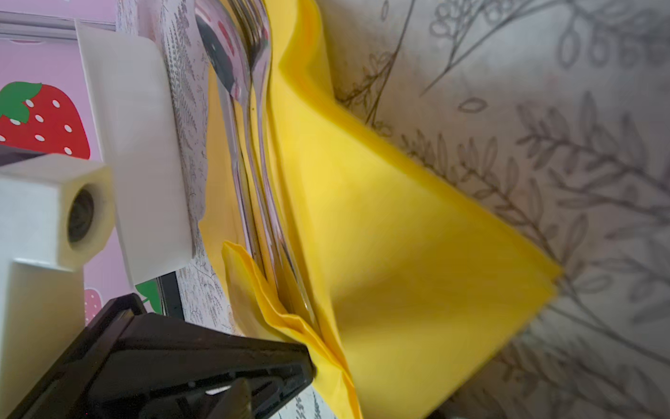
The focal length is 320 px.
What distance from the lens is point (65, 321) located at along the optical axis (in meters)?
0.127

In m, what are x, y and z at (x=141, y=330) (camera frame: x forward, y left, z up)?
(0.136, 0.085, -0.049)

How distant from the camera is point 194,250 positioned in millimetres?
349

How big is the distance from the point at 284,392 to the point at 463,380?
0.092 m

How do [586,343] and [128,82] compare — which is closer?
[586,343]

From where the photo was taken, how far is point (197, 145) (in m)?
0.258

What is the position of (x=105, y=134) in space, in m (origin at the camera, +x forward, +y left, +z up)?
(0.267, 0.196, 0.060)

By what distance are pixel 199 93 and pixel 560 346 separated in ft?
0.794

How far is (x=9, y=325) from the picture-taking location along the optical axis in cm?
9.7

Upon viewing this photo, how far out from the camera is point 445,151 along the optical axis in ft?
0.238

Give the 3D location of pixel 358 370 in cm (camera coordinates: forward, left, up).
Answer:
(8.9, -0.7, -4.3)

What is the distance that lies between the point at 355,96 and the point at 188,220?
29.3 cm

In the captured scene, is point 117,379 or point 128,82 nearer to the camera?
point 117,379

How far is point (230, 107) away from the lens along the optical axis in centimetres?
17.2

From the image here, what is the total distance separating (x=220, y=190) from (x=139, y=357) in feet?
0.379

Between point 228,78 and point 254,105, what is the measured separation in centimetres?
1.8

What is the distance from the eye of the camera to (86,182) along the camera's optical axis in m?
0.105

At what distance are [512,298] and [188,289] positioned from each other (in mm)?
462

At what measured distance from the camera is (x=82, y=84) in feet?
2.203

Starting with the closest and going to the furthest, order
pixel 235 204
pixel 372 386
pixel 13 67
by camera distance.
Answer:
pixel 372 386 → pixel 235 204 → pixel 13 67

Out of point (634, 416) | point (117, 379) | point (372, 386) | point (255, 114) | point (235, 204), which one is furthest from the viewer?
point (235, 204)

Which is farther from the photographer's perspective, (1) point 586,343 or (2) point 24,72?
(2) point 24,72

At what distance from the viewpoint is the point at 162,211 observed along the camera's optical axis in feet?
1.021
